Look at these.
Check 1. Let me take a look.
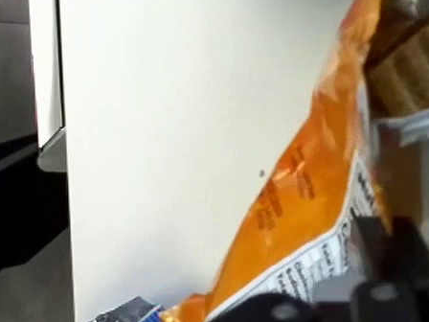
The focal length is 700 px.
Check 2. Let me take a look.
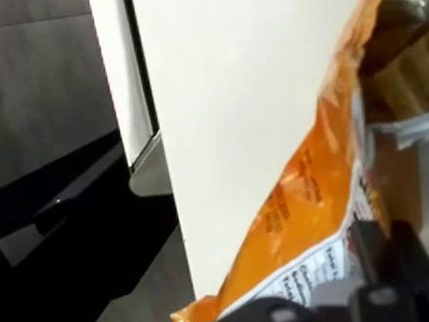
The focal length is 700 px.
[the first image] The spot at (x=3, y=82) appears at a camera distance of one hundred forty-eight centimetres.
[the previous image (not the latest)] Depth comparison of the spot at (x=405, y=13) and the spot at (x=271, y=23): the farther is the spot at (x=271, y=23).
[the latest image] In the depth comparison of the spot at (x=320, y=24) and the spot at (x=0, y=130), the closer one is the spot at (x=320, y=24).
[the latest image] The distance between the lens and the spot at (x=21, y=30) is one hundred thirty-six centimetres.
